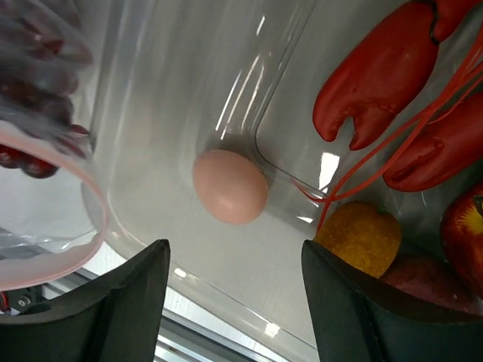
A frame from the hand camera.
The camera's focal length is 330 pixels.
If the camera pans right, does the red lobster seen at (396,55) leave the frame earlier or later than whatever is at the centre right now?

later

If this photo were mirrored by mistake, on which side of the red lobster seen at (396,55) would the pink egg seen at (230,185) appear, left or right?

right

